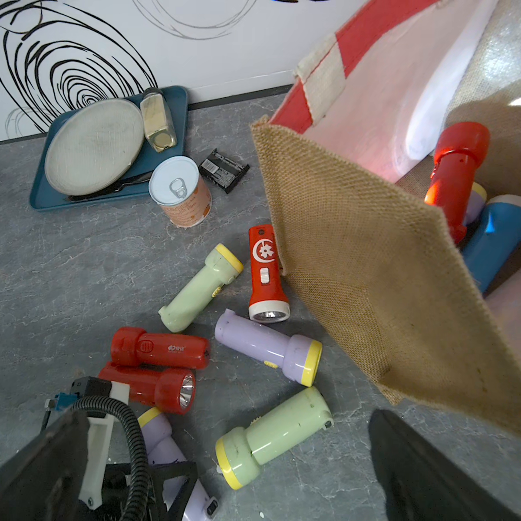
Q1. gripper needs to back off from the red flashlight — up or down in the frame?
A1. down

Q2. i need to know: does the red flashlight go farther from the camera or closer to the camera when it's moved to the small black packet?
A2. farther

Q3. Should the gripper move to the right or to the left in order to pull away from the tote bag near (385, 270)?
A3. left

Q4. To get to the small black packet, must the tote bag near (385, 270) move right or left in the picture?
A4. left

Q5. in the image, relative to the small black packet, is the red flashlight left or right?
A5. right

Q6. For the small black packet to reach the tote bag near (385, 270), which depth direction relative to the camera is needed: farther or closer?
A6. closer

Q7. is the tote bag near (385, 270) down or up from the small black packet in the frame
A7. down

